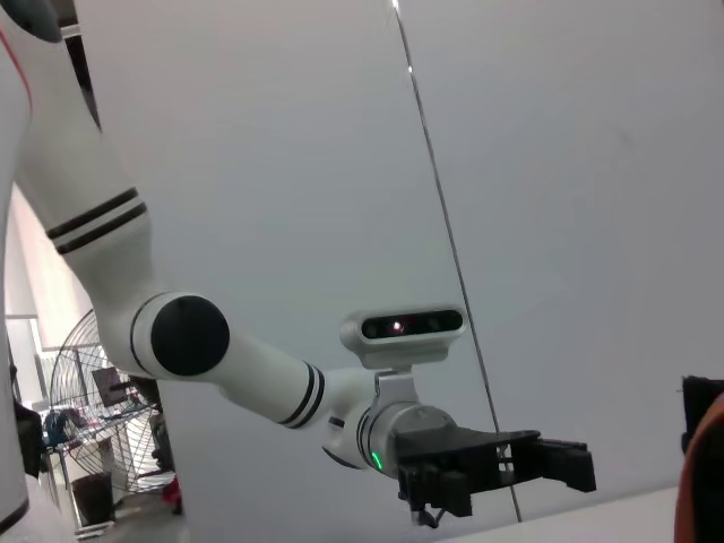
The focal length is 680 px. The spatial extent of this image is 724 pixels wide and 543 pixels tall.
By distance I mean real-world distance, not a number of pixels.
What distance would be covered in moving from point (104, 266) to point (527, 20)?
64.6 centimetres

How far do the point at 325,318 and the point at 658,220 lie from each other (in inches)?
17.21

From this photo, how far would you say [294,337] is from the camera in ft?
2.833

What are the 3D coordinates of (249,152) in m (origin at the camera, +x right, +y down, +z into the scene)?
(-0.152, -0.153, 0.868)

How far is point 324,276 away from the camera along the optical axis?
86.7 cm

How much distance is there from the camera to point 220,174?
0.867 m

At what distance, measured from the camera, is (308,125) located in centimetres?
86.9

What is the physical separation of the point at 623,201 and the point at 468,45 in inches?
10.94

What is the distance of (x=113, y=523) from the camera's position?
13.918 feet

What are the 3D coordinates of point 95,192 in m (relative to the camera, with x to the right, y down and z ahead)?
(-0.175, -0.051, 0.441)

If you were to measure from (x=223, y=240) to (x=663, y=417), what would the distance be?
59.5 cm

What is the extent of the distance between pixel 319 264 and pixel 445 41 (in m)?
0.325

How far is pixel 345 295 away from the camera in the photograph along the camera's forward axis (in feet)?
2.845

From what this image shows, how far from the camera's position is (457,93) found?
872 mm

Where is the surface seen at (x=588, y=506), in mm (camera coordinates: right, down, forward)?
(273, 291, 862)

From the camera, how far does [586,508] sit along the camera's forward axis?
2.823 feet

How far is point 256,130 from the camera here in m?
0.869

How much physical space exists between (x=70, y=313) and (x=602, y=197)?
331.5cm
